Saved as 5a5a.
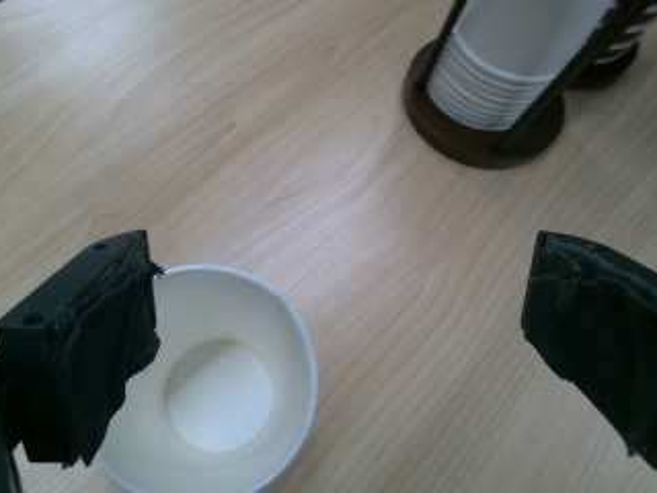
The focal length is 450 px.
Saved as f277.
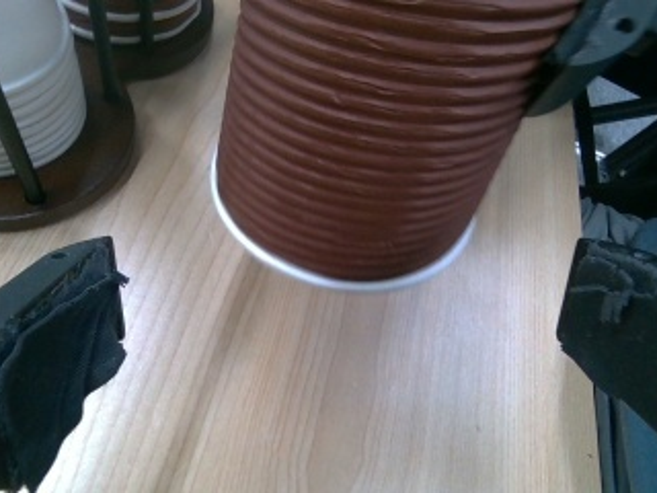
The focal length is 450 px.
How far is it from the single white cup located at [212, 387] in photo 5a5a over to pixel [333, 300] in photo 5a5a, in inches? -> Around 3.1 inches
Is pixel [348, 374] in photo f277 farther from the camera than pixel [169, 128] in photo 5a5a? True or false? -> False
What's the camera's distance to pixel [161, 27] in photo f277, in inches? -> Around 8.8 inches
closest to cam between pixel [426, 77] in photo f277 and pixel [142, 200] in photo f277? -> Pixel [426, 77] in photo f277
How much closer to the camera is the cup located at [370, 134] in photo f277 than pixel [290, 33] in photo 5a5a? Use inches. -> 6.5 inches
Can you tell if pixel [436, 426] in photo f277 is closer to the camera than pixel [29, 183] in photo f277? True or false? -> False
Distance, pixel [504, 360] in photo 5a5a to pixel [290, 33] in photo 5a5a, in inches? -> Around 10.1 inches
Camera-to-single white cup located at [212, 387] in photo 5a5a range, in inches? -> Around 8.6 inches
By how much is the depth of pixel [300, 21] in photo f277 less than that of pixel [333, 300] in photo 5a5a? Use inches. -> 4.4 inches
